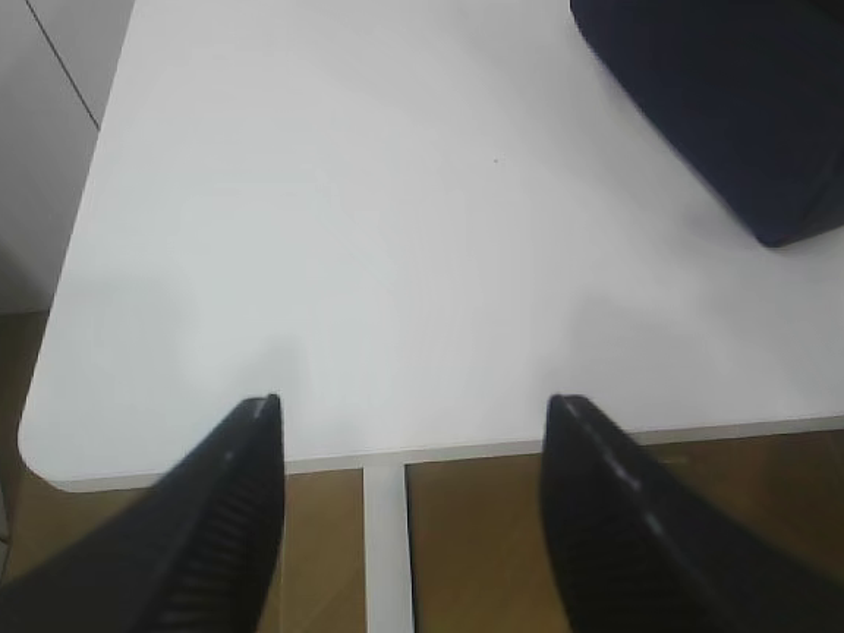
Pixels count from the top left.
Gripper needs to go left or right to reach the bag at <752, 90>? For the bag at <752, 90>, it's right.
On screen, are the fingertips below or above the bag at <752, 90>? The fingertips appear below the bag at <752, 90> in the frame.
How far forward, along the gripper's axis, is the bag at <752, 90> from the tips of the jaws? 25.0 centimeters in the pointing direction.
